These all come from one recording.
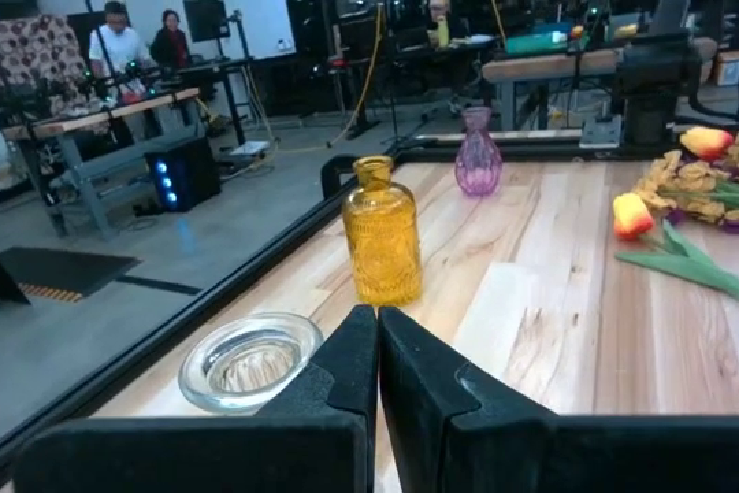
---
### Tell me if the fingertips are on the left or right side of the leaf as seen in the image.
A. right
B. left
B. left

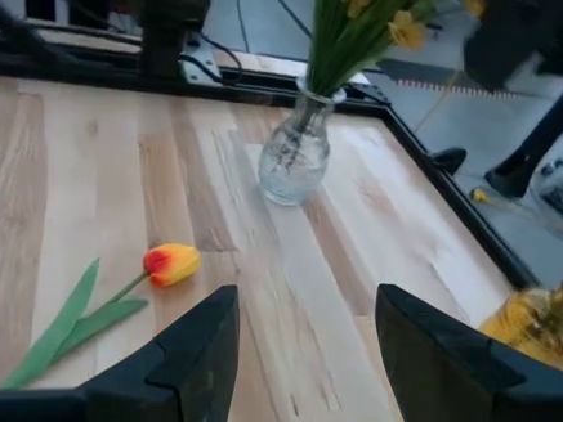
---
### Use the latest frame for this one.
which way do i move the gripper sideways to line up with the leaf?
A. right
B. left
B. left

